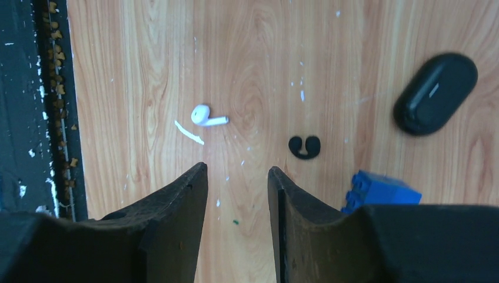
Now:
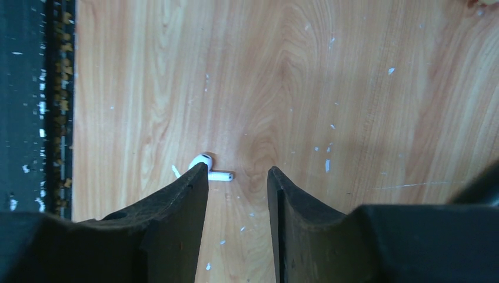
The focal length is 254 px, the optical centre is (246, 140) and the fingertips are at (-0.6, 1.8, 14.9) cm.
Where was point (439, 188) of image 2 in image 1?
[385, 97]
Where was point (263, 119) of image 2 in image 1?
[246, 67]
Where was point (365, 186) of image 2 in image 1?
[333, 105]
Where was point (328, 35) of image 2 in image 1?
out of view
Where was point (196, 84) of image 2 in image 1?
[186, 46]
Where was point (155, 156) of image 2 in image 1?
[157, 115]
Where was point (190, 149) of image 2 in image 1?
[188, 103]
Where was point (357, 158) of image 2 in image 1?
[324, 85]
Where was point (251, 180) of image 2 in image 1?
[244, 120]
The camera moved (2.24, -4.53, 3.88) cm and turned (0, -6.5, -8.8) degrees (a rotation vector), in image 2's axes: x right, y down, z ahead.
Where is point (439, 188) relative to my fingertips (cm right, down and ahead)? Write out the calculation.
In image 1: (385, 97)
Lens distortion: small
Corrected for the turn = (385, 97) rotated by (0, 6.5, 8.8) degrees = (431, 120)
Parallax in y = 120 - 188 = -68 px
Pixels from centre = 120 - 140 = -20 px
Depth = (focal length × move down - pixels from centre × move ahead) / parallax = (254 × (-4.53) - (-20) × 3.88) / (-68) = (-1150.62 - (-77.6)) / (-68) = -1073.02 / (-68) = 15.8 cm
Right of the camera ≈ 12.2 cm
Down from the camera ≈ 3.1 cm
From the fingertips = (right, down, depth) - fingertips = (12.2, 3.1, 15.8) - (-0.6, 1.8, 14.9) = (12.8, 1.3, 0.9) cm
Between the fingers? no
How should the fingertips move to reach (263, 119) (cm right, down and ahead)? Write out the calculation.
In image 1: (246, 67)
Lens distortion: small
Corrected for the turn = (246, 67) rotated by (0, 6.5, 8.8) degrees = (286, 69)
Parallax in y = 69 - 119 = -50 px
Pixels from centre = 69 - 140 = -71 px
Depth = (focal length × move down - pixels from centre × move ahead) / parallax = (254 × (-4.53) - (-71) × 3.88) / (-50) = (-1150.62 - (-275.48)) / (-50) = -875.14 / (-50) = 17.5 cm
Right of the camera = (x - centre x) × depth / focal length = (263 - 246) × 17.5 / 254 = 1.2 cm
Down from the camera = (y - centre y) × depth / focal length = (119 - 140) × 17.5 / 254 = -1.4 cm
From the fingertips = (right, down, depth) - fingertips = (1.2, -1.4, 17.5) - (-0.6, 1.8, 14.9) = (1.8, -3.2, 2.6) cm
Between the fingers? no
